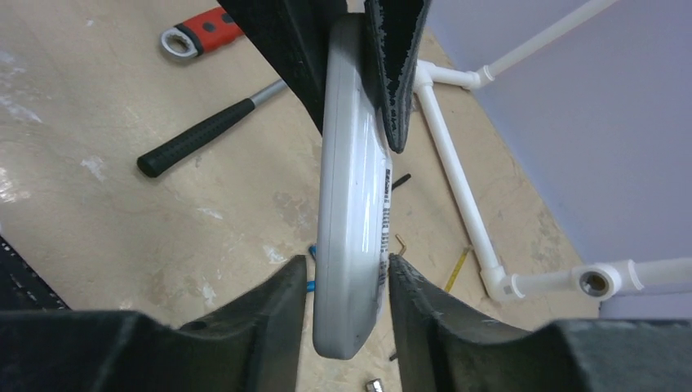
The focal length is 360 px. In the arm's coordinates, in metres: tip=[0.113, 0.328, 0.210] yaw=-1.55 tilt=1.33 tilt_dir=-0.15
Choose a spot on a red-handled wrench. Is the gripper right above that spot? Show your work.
Red-handled wrench: at (210, 30)
Going straight down, the gripper lands at: (348, 263)
Gap right in the image ~ -0.061 m
Gap up in the image ~ 0.271 m
Image right, in the arm's axes = (cos(yaw), sin(yaw)) = (cos(-1.55), sin(-1.55)) = (0.021, -1.000)
Image up, in the arm's axes = (-sin(yaw), cos(yaw)) = (1.000, 0.021)
Move = gap right * image right + gap up * image up = -0.061 * (0.021, -1.000) + 0.271 * (1.000, 0.021) = (0.270, 0.067) m
New position = tip + move = (0.113, 0.328) + (0.270, 0.067) = (0.383, 0.395) m
Distance to move = sqrt(0.270**2 + 0.067**2) = 0.278 m
Lined up (within 0.02 m)? 0.278 >= 0.02, so no
